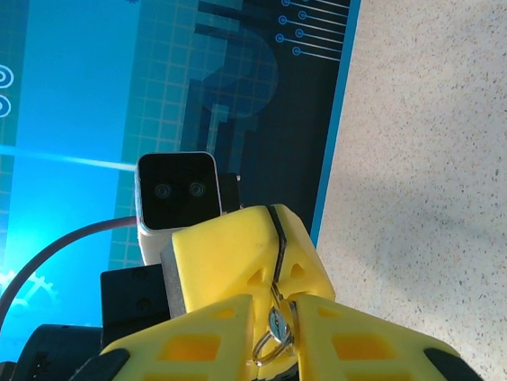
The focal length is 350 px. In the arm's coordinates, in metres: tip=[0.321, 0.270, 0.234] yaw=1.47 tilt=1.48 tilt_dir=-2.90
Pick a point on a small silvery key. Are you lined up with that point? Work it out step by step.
Small silvery key: at (277, 320)
Going straight down, the gripper lands: right of the picture
Error right in the picture ≈ -0.014 m
Error up in the picture ≈ 0.004 m
Picture right, in the arm's axes = (cos(yaw), sin(yaw)) = (cos(1.47), sin(1.47)) = (0.101, 0.995)
Picture up, in the arm's axes = (-sin(yaw), cos(yaw)) = (-0.995, 0.101)
Move = error right × picture right + error up × picture up = -0.014 × (0.101, 0.995) + 0.004 × (-0.995, 0.101) = (-0.005, -0.014) m
Goal = tip + move = (0.321, 0.270) + (-0.005, -0.014) = (0.316, 0.256) m
Length of the move = √((-0.005)² + (-0.014)²) = 0.015 m
Lined up (within 0.02 m)? 0.015 < 0.02, so yes
